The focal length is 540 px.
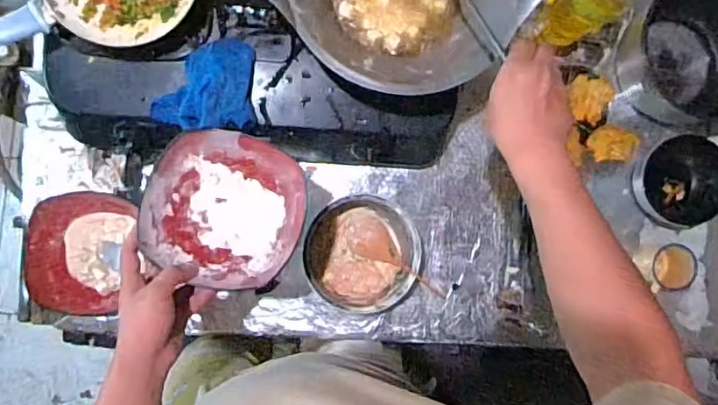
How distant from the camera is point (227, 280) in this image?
63.2 cm

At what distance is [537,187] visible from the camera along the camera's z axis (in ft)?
1.684

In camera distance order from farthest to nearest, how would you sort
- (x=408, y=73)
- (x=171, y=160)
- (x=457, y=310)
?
(x=457, y=310)
(x=408, y=73)
(x=171, y=160)

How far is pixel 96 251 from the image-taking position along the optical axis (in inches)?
33.58

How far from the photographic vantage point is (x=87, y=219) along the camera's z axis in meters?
0.848

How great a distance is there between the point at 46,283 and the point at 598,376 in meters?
0.783

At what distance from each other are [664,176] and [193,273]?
2.562 ft

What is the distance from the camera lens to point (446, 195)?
0.925 metres

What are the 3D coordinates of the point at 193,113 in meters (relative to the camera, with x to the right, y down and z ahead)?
(-0.224, -0.120, 0.731)

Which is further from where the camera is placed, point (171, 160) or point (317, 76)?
point (317, 76)

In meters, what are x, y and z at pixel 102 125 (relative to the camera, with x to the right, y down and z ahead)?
(-0.379, -0.113, 0.802)

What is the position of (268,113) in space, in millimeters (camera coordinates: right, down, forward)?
(-131, -128, 782)

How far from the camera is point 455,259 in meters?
0.928

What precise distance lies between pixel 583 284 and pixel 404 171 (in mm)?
474

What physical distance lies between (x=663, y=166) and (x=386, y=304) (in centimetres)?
52.9

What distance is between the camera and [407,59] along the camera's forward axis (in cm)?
73.9

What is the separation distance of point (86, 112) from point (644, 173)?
899mm

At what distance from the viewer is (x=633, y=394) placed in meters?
0.406

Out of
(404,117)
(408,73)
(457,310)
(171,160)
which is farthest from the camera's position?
(457,310)

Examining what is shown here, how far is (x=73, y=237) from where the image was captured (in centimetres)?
84.6

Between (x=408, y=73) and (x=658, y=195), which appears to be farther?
(x=658, y=195)

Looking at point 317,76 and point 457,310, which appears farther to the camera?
point 457,310

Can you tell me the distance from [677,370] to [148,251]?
53.4 cm
